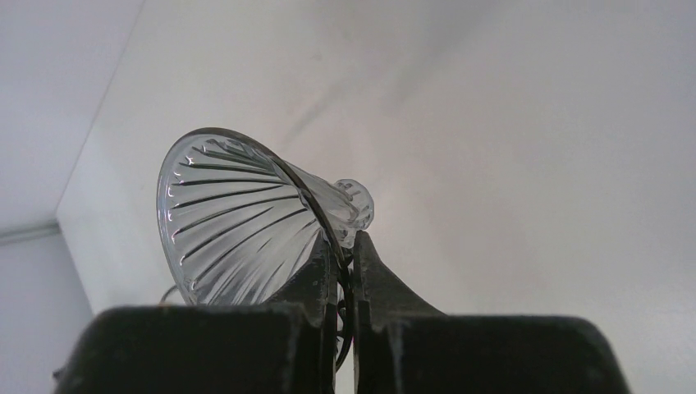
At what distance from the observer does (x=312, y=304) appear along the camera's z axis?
74 mm

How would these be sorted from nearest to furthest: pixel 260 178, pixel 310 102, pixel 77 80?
pixel 260 178, pixel 310 102, pixel 77 80

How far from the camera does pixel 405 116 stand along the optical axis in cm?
28.4

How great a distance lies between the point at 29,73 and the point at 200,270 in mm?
541

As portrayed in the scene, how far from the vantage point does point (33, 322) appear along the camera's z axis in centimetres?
78.6

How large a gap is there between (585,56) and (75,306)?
1090mm

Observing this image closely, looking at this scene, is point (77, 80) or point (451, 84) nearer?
point (451, 84)

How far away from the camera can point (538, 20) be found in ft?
0.72

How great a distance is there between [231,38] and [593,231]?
1.262 ft

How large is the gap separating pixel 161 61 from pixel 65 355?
74.4 cm

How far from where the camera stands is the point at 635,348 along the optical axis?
0.22m

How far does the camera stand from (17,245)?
0.83 metres

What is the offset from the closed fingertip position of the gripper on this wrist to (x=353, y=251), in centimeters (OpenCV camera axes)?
(0.2, 0.1, -3.5)

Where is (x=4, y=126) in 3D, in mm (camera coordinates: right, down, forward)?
(-543, -110, 550)

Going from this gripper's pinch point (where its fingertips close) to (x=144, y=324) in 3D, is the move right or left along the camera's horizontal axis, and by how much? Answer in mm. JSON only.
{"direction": "left", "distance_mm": 17}

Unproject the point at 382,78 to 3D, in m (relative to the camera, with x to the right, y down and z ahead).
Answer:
(0.026, -0.097, 0.290)

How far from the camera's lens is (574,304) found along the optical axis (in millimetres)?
235

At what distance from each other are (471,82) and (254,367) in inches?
10.14

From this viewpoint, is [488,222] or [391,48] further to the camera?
[391,48]

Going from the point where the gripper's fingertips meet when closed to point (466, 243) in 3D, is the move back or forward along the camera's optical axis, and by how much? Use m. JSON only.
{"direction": "forward", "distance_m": 0.122}

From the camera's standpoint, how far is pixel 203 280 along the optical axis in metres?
0.17

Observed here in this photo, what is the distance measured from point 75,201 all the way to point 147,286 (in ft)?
1.03

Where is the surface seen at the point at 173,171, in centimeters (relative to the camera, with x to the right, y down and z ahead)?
(-7.4, -1.0, 14.6)

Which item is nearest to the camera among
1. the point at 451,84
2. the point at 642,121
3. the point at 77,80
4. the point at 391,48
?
the point at 642,121

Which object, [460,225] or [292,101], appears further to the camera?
[292,101]

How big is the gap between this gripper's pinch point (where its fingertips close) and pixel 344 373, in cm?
7.6

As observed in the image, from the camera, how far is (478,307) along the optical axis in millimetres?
275
